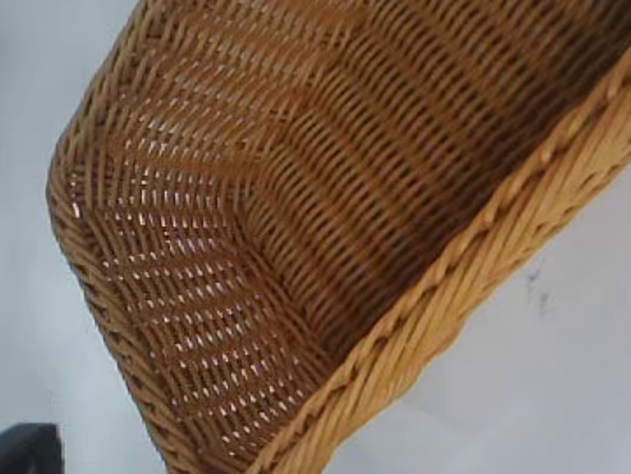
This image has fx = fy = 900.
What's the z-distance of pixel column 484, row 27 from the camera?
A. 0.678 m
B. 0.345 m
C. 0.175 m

B

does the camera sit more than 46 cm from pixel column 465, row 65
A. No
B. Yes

A

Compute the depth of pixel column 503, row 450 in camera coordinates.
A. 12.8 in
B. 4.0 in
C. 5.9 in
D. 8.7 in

A

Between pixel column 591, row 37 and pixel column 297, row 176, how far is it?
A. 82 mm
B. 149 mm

B

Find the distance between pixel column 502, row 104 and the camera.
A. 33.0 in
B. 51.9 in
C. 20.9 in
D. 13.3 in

D

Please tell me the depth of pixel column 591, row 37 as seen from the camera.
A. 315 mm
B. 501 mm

A

